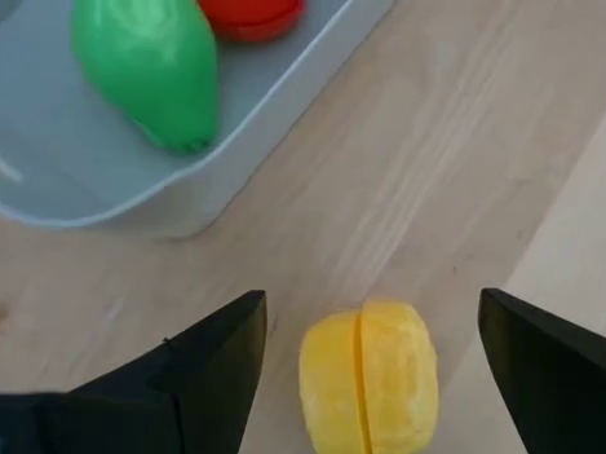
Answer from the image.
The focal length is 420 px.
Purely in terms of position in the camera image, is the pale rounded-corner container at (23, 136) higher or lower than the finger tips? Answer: Higher
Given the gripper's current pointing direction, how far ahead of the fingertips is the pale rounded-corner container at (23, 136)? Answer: 7.6 centimetres
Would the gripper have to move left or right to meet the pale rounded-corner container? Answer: Left
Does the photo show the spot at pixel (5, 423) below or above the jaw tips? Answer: Below
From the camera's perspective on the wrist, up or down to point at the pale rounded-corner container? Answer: Up
